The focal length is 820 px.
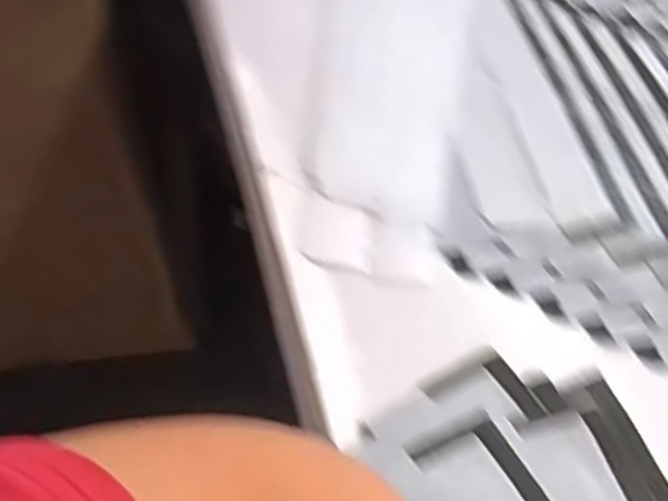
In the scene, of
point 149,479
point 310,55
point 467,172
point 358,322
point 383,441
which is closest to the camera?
point 149,479

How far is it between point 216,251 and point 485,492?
32.35 inches

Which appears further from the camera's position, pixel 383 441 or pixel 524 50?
pixel 524 50

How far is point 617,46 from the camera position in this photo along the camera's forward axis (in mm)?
532

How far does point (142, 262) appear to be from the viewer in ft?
3.706

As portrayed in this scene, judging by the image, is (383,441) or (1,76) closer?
(383,441)

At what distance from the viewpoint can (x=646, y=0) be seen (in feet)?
1.849

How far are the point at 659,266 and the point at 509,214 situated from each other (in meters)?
0.083

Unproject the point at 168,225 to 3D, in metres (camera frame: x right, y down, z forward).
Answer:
(-0.215, -0.032, 1.092)

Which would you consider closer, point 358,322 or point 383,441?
point 383,441

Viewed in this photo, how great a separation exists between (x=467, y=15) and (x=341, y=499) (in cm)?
42.5

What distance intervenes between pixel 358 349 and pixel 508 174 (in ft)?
0.464

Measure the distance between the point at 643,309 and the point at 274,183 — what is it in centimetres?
20.9

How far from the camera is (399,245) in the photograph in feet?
1.428

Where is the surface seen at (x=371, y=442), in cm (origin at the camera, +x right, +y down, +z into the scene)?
(1.7, 8.6, 36.2)

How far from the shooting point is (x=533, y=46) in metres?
0.530

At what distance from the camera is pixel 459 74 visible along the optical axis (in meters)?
0.512

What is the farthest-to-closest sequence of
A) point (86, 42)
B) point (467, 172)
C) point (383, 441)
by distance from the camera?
point (86, 42), point (467, 172), point (383, 441)

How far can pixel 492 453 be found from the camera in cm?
35.6

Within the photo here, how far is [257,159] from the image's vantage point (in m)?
0.468

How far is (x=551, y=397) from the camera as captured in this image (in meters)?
0.376

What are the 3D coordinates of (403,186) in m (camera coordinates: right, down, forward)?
(0.039, -0.036, 0.457)

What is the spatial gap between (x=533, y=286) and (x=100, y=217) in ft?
2.530
